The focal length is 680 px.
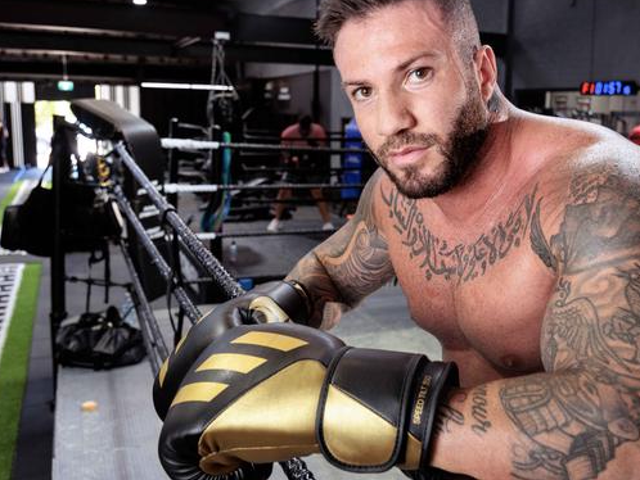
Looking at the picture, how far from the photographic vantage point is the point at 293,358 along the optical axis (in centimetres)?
71

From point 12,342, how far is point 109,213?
4.80ft

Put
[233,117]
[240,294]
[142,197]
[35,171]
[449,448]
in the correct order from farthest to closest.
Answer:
[35,171] > [233,117] > [142,197] > [240,294] > [449,448]

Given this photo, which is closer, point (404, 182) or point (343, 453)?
point (343, 453)

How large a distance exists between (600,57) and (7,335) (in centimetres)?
602

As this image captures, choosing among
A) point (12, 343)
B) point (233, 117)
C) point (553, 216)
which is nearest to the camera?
point (553, 216)

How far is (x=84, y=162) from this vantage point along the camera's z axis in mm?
3423

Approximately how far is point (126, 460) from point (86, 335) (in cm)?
103

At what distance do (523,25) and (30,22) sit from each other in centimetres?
597

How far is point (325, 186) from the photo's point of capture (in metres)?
4.30

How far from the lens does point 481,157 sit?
1.05 metres

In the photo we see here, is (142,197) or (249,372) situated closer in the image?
(249,372)

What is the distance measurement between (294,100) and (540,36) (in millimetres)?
7342

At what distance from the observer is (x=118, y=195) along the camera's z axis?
8.44 feet

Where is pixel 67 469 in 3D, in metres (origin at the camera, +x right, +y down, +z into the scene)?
(-0.81, 0.74, 2.22)

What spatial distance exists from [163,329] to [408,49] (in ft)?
9.80

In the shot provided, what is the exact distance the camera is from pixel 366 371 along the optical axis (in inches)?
26.4

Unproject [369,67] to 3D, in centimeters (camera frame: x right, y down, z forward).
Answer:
(7, -24, 96)

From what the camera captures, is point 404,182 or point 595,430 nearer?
point 595,430

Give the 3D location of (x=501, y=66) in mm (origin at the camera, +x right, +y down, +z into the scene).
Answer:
(2232, -2134, 8353)

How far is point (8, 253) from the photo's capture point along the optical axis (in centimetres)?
698

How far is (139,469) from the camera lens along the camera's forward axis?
7.23ft

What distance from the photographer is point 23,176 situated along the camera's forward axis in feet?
51.1
